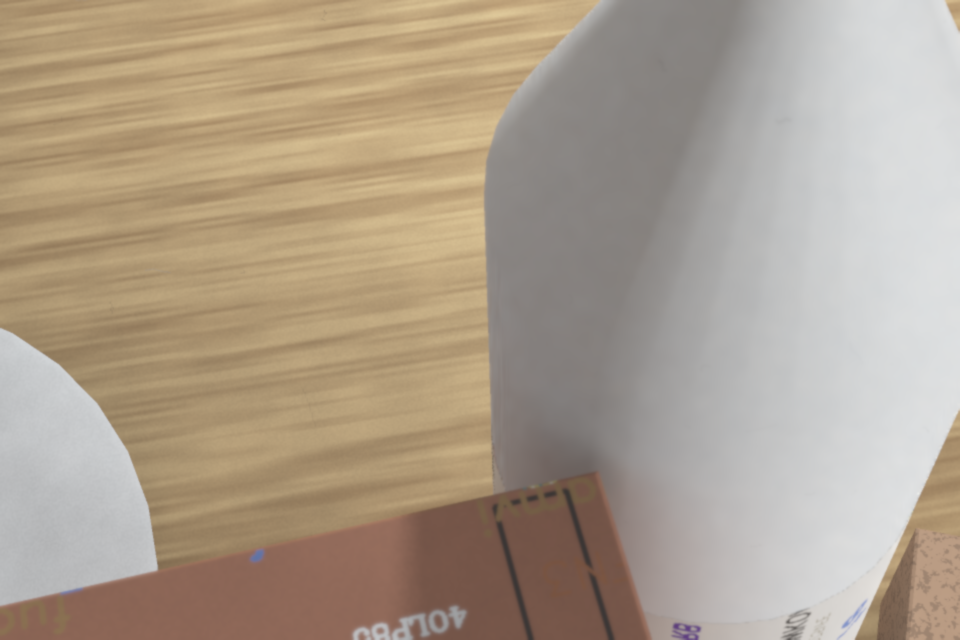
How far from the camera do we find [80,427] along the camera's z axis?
1.595 ft

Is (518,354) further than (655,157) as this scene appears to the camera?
Yes

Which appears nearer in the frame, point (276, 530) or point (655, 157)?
point (655, 157)

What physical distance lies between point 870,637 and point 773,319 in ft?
0.857

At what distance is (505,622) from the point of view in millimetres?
243

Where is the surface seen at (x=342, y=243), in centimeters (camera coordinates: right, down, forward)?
(-4.7, -2.6, 54.4)

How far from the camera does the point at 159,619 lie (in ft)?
0.802

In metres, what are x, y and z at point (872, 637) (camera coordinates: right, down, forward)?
(0.114, 0.092, 0.462)

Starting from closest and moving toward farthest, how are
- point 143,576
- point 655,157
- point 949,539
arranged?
point 655,157
point 143,576
point 949,539

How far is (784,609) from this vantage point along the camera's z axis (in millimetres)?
299

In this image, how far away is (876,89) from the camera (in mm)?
213

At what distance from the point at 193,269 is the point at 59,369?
2.52 inches

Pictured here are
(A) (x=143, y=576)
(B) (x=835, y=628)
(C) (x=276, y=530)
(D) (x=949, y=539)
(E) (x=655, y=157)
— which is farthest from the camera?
(C) (x=276, y=530)

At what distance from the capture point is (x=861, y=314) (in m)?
0.229

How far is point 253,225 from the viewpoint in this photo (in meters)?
0.549

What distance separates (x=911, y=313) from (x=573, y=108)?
5.8 centimetres

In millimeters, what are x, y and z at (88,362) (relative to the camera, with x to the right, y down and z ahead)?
(-128, 14, 519)

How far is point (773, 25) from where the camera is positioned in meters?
0.207

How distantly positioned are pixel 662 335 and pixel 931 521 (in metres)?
0.278

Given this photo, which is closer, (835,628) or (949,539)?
(835,628)

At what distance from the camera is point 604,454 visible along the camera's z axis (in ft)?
0.856

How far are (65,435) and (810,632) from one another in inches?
10.19

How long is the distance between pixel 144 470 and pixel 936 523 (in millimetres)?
244
